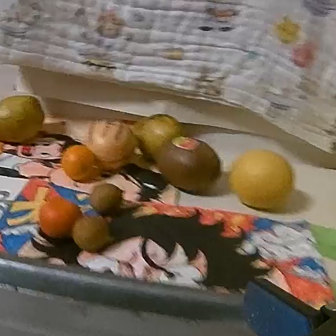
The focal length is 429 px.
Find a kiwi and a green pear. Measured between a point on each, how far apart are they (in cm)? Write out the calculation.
Kiwi: at (187, 160), depth: about 39.5 cm
Green pear: at (14, 117), depth: about 47.4 cm
Difference across the image: about 18.7 cm
Depth difference = 47.4 - 39.5 = 7.9 cm
Straight-line distance = sqrt(difference across the image^2 + depth difference^2) = sqrt(18.7^2 + 7.9^2) = 20.3 cm
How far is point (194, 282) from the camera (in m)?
0.29
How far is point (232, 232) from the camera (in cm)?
34.8
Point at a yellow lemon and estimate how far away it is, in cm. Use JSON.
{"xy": [261, 180], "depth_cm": 37.0}
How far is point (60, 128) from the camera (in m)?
0.53
